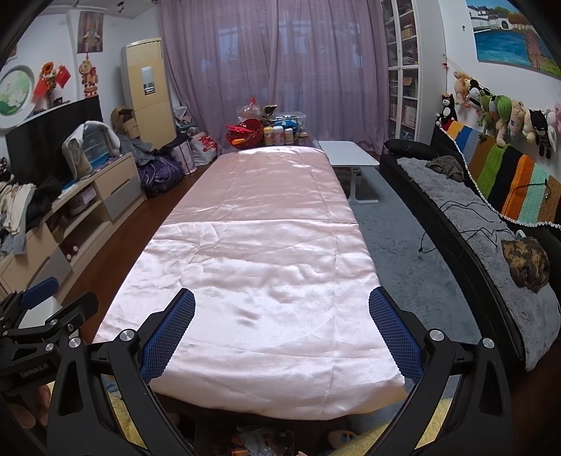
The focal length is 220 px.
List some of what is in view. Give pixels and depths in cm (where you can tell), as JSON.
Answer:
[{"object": "grey throw", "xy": [473, 218]}, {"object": "small white table", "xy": [347, 154], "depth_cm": 130.8}]

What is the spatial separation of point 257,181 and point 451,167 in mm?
1323

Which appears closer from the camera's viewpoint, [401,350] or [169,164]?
[401,350]

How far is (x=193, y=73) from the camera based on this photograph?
184.7cm

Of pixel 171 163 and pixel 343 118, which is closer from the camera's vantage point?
pixel 171 163

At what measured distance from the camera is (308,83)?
6.232ft

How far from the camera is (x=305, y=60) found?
1.74 meters

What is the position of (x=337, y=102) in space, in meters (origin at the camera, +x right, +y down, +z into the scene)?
(0.634, -1.406, 1.996)

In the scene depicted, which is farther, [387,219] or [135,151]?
[135,151]

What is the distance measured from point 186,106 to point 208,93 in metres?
0.32

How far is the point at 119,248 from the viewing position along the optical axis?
116.3cm

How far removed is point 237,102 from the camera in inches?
82.39

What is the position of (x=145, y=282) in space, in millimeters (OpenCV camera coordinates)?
(-284, 108, 384)

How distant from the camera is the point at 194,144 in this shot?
212.3 centimetres

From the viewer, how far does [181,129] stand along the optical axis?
2.06m

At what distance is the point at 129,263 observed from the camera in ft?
3.42

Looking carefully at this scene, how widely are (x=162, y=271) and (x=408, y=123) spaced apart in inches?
86.35

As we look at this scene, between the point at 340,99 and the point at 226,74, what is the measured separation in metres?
1.29
